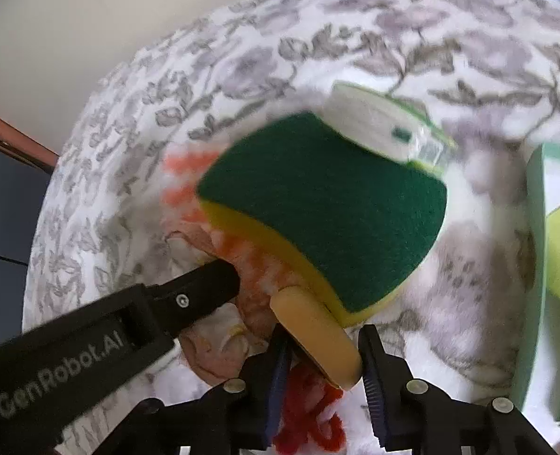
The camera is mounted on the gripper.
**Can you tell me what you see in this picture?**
I see my black gripper with a tan object between its fingers, next to a green and yellow sponge and some reddish items on a floral cloth, with part of a pale green container at the right edge.

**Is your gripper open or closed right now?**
It's partly open, with a tan object between its fingers.

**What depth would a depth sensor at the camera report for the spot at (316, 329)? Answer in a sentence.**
The scene depth at the spot at (316, 329) is 3.7 in.

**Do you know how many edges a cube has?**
Twelve edges

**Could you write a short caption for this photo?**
A robot gripper works beside a green and yellow sponge on a floral cloth.

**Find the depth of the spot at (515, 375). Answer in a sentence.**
The range from the camera to the spot at (515, 375) is 3.5 in.

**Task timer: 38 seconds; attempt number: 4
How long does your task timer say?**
It says 38 seconds.

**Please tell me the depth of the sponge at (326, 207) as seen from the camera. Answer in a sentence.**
Along the camera's viewing axis, the sponge at (326, 207) is 4.2 in out.

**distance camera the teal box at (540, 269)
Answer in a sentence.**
The teal box at (540, 269) lies at roughly 3.2 in from the camera.

